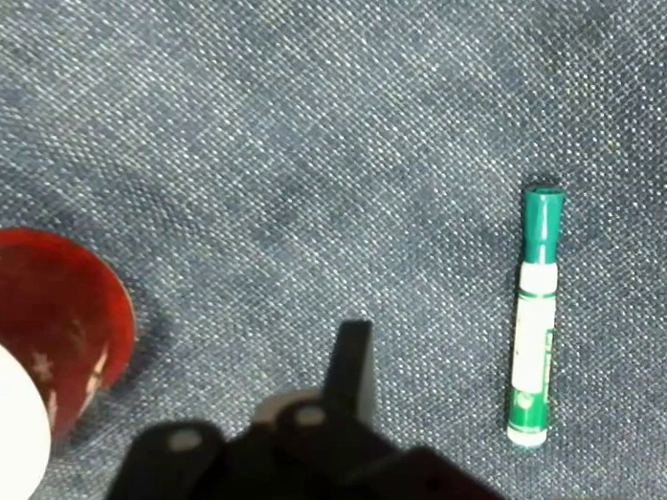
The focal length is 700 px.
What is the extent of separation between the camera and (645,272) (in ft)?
1.04

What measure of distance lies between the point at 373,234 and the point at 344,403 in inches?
7.75

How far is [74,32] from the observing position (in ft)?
1.00

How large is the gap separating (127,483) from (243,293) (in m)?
0.23

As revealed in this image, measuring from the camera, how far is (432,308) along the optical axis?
12.87 inches

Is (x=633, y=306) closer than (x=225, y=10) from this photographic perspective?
No

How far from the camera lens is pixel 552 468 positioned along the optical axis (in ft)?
1.17

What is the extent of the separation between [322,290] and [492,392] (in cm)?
9.9

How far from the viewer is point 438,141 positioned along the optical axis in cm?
30.3

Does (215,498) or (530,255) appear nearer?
(215,498)

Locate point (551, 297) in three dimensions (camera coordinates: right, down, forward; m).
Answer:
(0.098, 0.022, 0.307)

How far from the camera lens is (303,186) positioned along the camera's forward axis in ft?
1.03

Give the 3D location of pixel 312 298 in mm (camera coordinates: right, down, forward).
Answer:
(-9, 23, 330)

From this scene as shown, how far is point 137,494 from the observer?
0.10m

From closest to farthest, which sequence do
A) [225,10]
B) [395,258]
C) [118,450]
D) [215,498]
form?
[215,498], [225,10], [395,258], [118,450]

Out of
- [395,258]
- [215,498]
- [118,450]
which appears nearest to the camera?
[215,498]

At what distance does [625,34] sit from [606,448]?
20.8 cm

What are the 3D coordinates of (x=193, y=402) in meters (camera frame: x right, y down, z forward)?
(-0.067, 0.075, 0.352)

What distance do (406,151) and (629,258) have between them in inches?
4.59

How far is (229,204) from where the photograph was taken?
1.042ft

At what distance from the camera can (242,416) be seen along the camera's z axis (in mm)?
352

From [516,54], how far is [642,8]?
5.5 centimetres

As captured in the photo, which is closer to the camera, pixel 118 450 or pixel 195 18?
pixel 195 18
